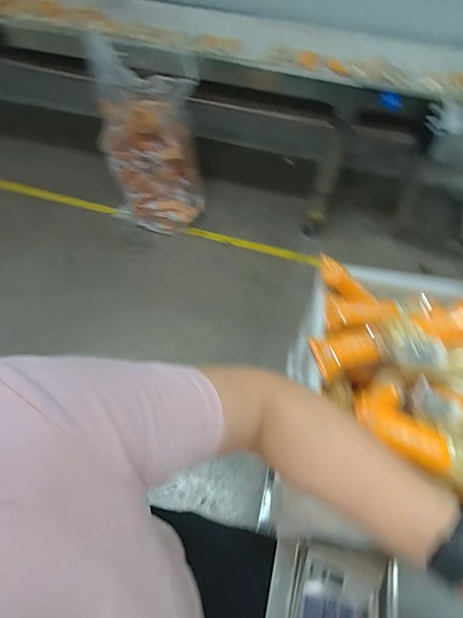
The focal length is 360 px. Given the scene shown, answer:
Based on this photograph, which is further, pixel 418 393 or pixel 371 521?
pixel 418 393

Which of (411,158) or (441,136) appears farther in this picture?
(411,158)

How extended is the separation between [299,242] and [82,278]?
41.08 inches

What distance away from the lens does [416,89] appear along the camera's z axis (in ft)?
4.08

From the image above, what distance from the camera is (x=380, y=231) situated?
5.345ft

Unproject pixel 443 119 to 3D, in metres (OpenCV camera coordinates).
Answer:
(0.622, -0.555, 1.045)

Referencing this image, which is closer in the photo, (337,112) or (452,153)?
(452,153)

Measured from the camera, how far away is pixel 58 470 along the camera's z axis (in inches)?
6.98

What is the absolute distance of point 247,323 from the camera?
1.47 metres

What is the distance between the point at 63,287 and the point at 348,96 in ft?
4.32

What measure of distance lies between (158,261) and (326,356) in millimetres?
1266

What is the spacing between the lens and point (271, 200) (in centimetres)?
175.0

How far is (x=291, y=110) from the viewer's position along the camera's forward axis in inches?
53.49

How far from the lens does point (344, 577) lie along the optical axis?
0.49 meters

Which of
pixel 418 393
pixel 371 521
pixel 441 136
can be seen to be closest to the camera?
pixel 371 521

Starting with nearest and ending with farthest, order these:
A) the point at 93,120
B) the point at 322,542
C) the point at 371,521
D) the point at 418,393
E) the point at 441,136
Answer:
the point at 371,521
the point at 418,393
the point at 322,542
the point at 441,136
the point at 93,120

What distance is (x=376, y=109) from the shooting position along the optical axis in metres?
1.33

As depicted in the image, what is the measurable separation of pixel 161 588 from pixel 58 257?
1.44 m

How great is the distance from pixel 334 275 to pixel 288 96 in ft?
3.66

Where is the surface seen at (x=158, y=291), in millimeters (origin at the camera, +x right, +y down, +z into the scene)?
(-312, -75, 1532)

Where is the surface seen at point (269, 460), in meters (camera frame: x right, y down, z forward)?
(0.037, 0.146, 0.343)

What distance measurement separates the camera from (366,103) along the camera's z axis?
4.319 feet

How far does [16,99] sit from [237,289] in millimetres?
1769
